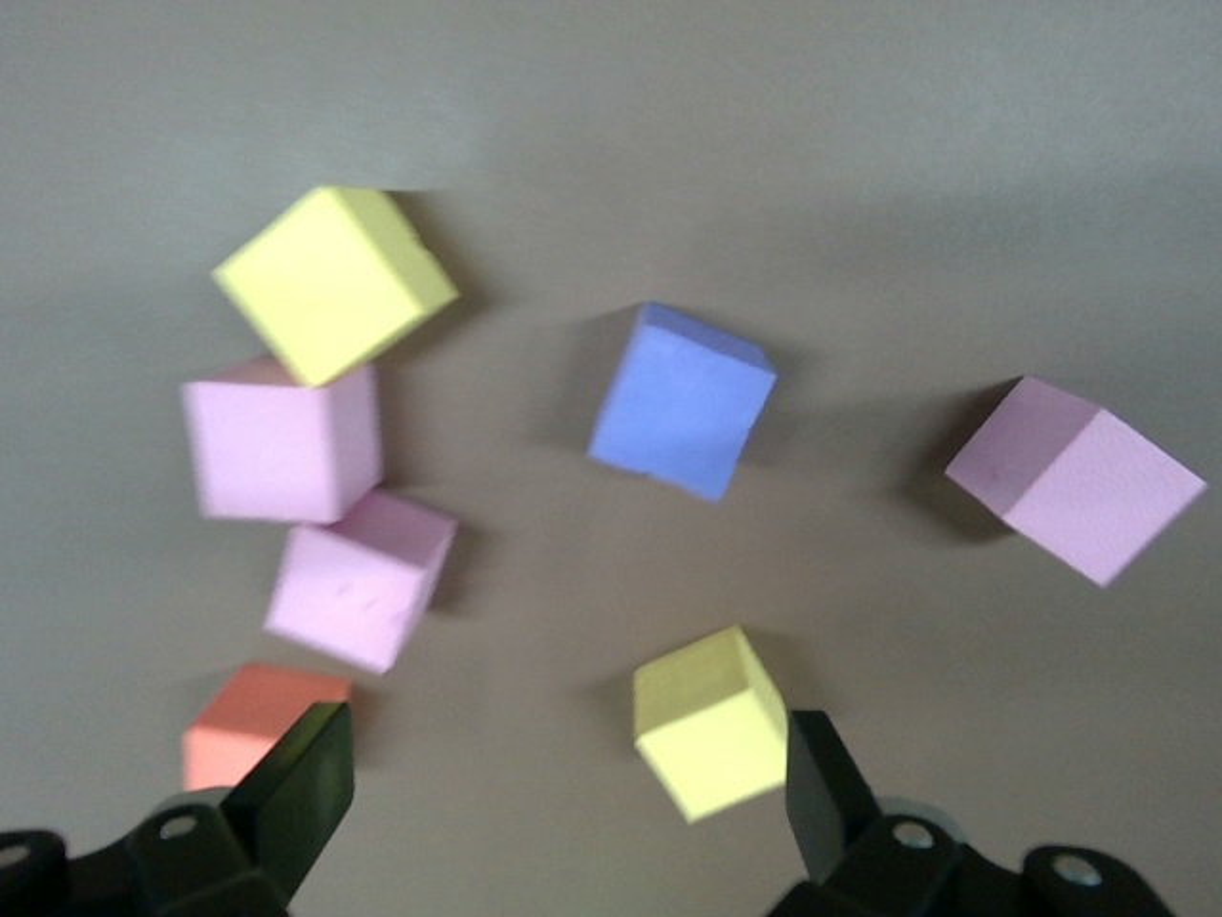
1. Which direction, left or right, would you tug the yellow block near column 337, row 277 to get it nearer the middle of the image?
Right.
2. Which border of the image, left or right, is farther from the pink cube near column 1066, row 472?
Left.
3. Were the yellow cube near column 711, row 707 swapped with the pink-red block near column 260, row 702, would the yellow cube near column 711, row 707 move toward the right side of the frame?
No.
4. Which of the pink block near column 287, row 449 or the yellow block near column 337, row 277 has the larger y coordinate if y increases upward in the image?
The yellow block.
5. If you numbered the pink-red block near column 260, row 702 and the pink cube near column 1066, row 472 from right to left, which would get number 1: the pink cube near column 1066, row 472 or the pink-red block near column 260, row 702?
The pink cube.
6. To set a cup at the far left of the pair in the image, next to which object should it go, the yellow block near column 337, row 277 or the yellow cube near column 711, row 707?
The yellow block.
